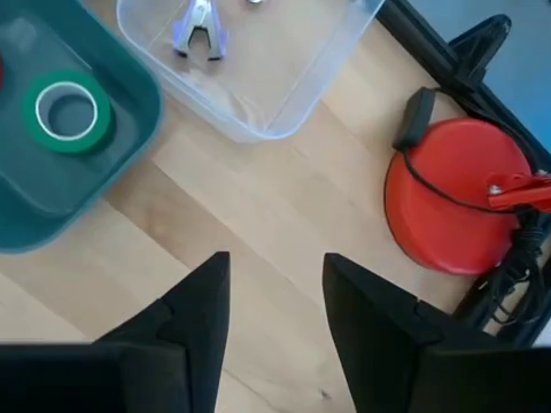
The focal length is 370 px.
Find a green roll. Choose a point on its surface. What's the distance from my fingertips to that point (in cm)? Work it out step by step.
Where the fingertips would meet: at (281, 269), depth ≈ 10.9 cm
Green roll: at (61, 84), depth ≈ 27.2 cm
Ahead = object depth - fingertip depth = 27.2 - 10.9 = 16.3 cm
Right of the fingertips ≈ -14.5 cm
Down from the fingertips ≈ -10.8 cm
Total distance = √(ahead² + right² + down²) = √(16.3² + (-14.5)² + (-10.8)²) = 24.3 cm
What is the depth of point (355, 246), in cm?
34.6
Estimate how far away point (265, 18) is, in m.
0.329
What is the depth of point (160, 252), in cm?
31.1
